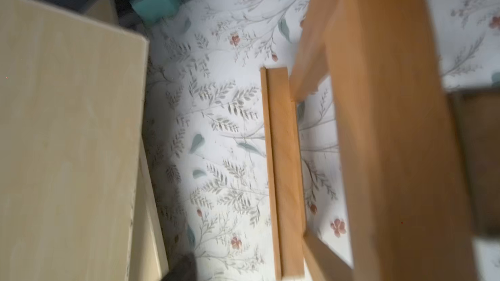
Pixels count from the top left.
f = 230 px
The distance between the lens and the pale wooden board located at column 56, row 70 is 17.5 centimeters.
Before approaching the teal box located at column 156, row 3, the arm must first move 18.6 centimeters to the left and 9.7 centimeters up.
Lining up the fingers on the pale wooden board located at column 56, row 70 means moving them 17.5 centimeters to the left and 5.0 centimeters up.
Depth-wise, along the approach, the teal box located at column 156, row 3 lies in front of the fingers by 30.9 centimeters.
